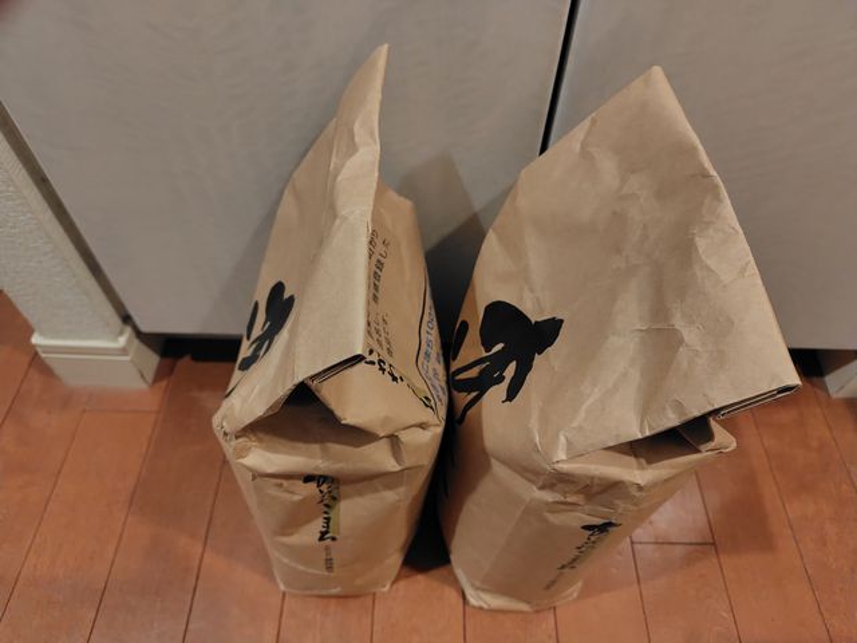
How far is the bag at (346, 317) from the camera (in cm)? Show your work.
Endpoints: (388, 48), (249, 511)
True size: about 34.4 cm
Apparent size = sqrt((388 - 249)^2 + (511 - 48)^2) = 483 px
Focal length: about 570 px
Distance from the camera = focal length * true size / apparent size = 570 * 34.4 / 483 = 40.6 cm
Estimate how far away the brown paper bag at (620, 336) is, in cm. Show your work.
Endpoints: (657, 68), (474, 605)
True size: about 40.9 cm
Apparent size = sqrt((657 - 474)^2 + (605 - 68)^2) = 567 px
Distance from the camera = focal length * true size / apparent size = 570 * 40.9 / 567 = 41.1 cm
